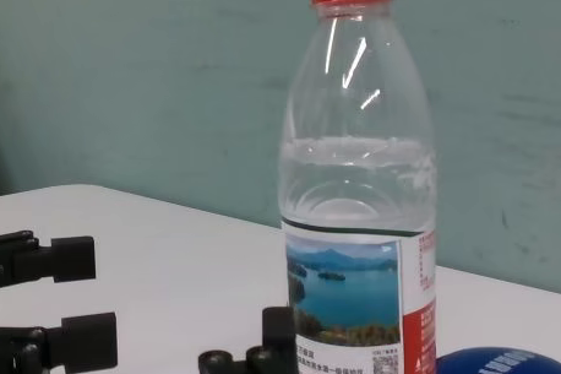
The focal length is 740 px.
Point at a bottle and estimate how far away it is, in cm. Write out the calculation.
Position in the image: (358, 153)
Endpoints: (279, 179), (435, 179)
Apparent span = 435 - 279 = 156 px
Actual span ≈ 6.0 cm
Depth = focal length · actual span / apparent span = 740 · 6.0 / 156 = 28.5 cm
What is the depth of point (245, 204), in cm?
79.3
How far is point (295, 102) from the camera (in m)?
0.288
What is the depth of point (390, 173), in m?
0.276
